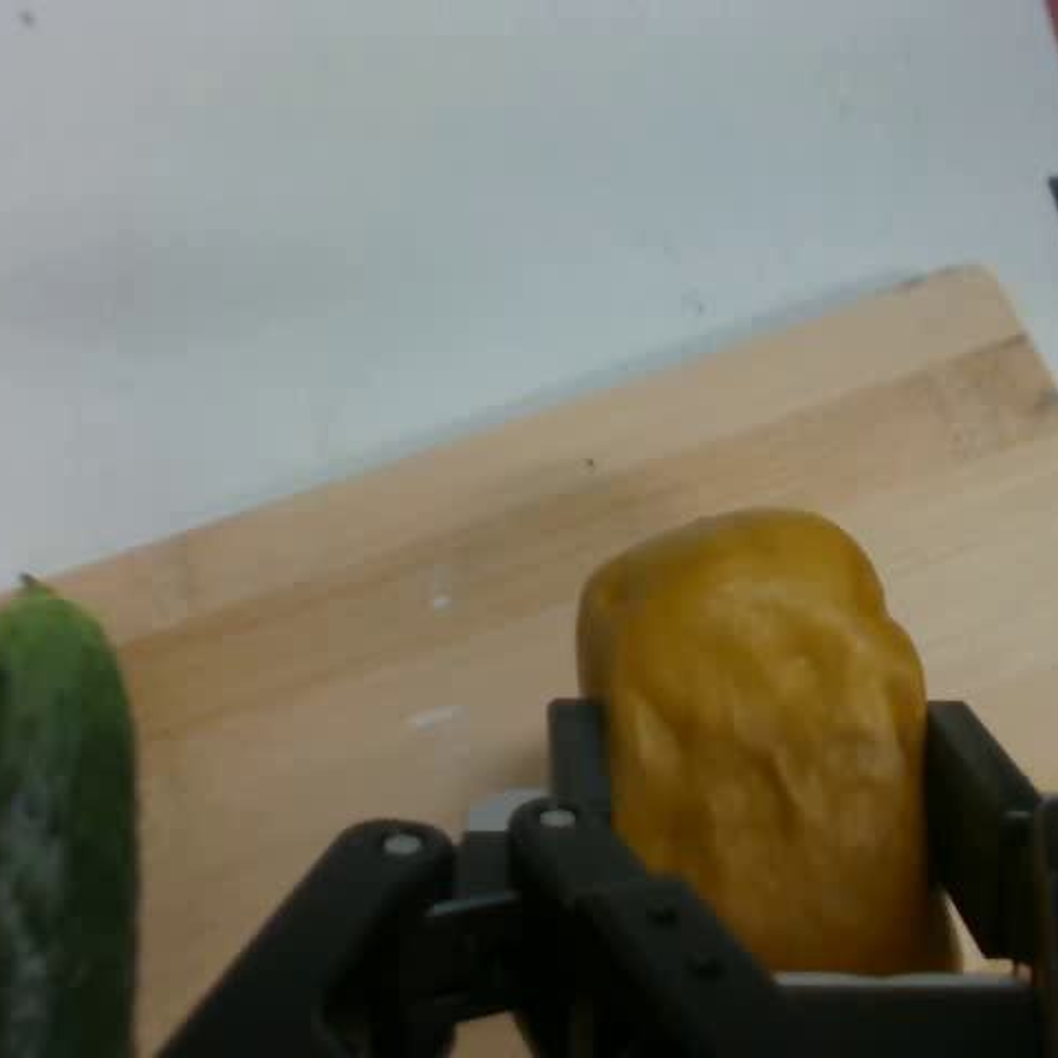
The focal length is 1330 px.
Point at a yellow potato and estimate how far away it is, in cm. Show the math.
Position in the image: (761, 730)
Endpoints: (612, 770), (925, 730)
Span in pixels = √((925 - 612)² + (770 - 730)²) = 316 px
Physical span ≈ 4.0 cm
Depth = focal length · physical span / span in pixels = 1330 · 4.0 / 316 = 16.8 cm
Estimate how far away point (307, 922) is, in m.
0.12
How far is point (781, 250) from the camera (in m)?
0.33
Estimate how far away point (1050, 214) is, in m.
0.33
